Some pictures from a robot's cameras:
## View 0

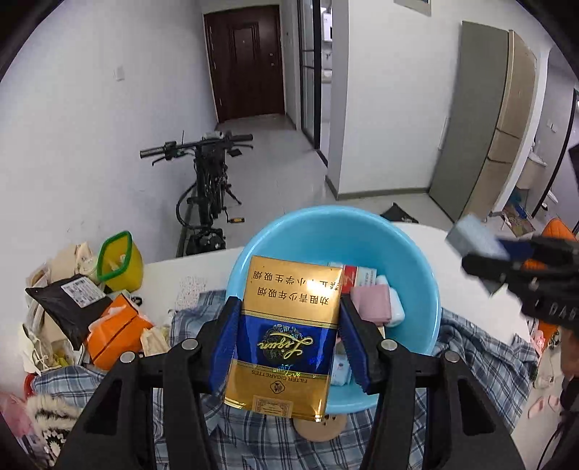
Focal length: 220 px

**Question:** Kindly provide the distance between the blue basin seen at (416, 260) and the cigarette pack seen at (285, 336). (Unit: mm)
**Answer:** ~285 mm.

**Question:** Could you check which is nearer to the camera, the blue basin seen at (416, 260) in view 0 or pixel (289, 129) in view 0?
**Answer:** The blue basin seen at (416, 260) in view 0.

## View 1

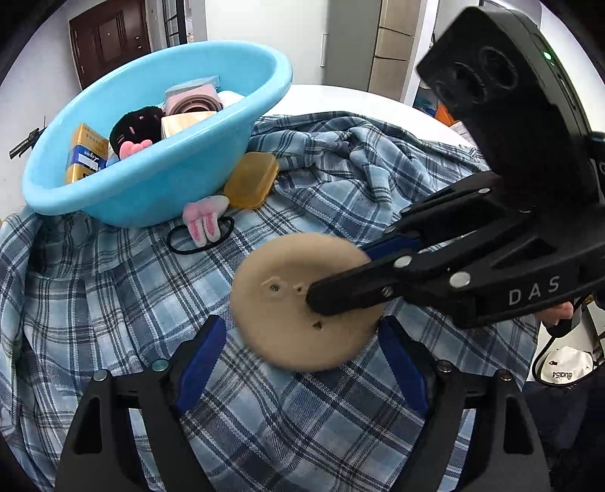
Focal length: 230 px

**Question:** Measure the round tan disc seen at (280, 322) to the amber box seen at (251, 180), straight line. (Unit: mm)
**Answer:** ~144 mm.

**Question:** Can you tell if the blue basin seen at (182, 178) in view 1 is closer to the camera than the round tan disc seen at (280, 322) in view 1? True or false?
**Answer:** False.

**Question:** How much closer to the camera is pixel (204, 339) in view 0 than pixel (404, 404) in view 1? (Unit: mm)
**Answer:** 48 mm.

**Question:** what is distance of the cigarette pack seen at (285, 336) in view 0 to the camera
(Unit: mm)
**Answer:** ~105 mm.

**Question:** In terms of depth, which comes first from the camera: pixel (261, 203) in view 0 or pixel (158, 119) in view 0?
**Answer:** Pixel (158, 119) in view 0.

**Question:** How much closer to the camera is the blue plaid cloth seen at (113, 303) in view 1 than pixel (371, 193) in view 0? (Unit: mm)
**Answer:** 1643 mm.

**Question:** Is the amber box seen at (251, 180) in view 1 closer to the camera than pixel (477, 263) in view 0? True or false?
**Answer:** False.

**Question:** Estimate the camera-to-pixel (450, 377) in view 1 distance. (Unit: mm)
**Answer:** ~62 mm.

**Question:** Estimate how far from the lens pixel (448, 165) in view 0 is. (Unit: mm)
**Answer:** ~1447 mm.

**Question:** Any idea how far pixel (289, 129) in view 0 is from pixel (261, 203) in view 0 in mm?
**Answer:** ~1829 mm.

